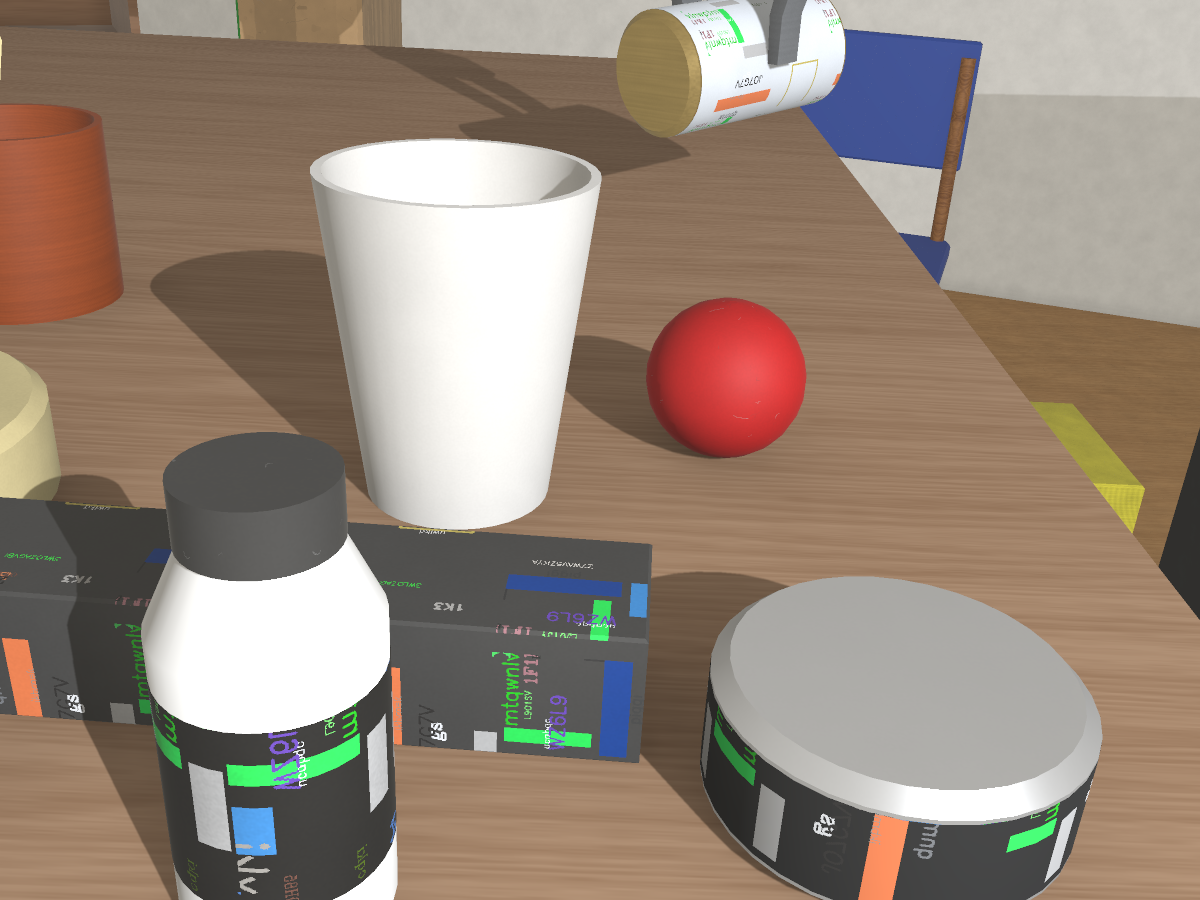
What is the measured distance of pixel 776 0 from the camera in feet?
2.056

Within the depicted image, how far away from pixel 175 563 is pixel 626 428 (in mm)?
264

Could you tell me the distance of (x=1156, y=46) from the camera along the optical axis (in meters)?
3.231

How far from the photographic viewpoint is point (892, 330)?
56.7 cm

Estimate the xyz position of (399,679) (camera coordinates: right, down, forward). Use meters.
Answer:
(-0.046, 0.053, 0.279)

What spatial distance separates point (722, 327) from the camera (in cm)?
40.7

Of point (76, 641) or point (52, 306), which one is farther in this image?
point (52, 306)

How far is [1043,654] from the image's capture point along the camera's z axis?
0.275 meters

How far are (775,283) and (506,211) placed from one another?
0.317 metres

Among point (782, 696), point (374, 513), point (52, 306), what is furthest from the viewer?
point (52, 306)

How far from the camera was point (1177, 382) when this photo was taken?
3086 millimetres

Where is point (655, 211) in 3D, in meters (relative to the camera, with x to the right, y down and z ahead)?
(0.034, -0.146, 0.737)

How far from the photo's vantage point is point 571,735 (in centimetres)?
28.4

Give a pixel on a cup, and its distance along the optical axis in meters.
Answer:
(456,316), 0.340 meters

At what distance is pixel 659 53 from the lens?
63.0 cm

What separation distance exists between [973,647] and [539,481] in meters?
0.160

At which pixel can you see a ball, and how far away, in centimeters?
(726, 377), 40.2 centimeters

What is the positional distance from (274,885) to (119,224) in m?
0.523
